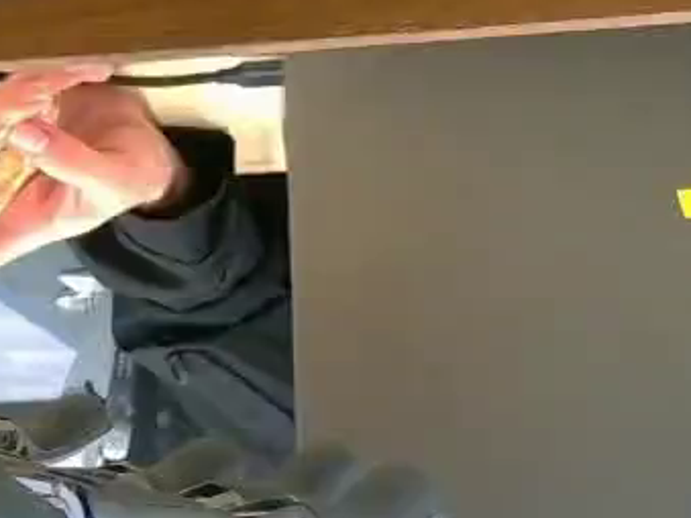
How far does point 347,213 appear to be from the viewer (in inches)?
13.15

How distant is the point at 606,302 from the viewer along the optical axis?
12.63 inches

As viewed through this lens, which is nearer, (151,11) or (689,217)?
(151,11)

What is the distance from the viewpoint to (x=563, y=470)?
294 millimetres

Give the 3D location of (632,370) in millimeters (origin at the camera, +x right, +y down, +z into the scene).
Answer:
(93, 37, 310)

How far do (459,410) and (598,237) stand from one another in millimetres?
83

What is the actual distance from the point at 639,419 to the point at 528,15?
0.190 metres

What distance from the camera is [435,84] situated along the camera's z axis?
0.360 m

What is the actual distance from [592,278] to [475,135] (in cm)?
7.0

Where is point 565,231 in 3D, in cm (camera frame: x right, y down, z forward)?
(7.7, -1.0, 33.2)

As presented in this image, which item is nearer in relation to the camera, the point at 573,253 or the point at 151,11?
the point at 151,11

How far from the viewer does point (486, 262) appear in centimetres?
32.6

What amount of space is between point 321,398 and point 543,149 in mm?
129

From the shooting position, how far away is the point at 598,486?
0.293m

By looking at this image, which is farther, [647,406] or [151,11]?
[647,406]

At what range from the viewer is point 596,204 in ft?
1.106

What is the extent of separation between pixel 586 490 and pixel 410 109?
154 mm

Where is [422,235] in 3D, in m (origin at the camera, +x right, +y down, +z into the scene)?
(0.027, -0.009, 0.331)

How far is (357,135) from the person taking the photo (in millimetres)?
350

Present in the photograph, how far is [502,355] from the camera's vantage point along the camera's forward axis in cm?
31.1

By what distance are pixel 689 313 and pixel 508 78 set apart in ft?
0.367
